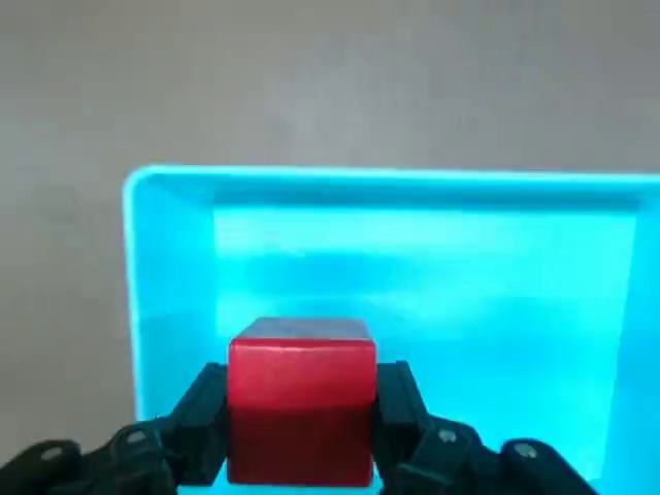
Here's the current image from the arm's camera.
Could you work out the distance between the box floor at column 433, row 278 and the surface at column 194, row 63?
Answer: ~22 cm.
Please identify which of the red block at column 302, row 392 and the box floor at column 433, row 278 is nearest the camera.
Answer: The red block.
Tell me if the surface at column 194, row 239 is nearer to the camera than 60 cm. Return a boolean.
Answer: True
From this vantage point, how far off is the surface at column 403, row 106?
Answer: ~27 cm.
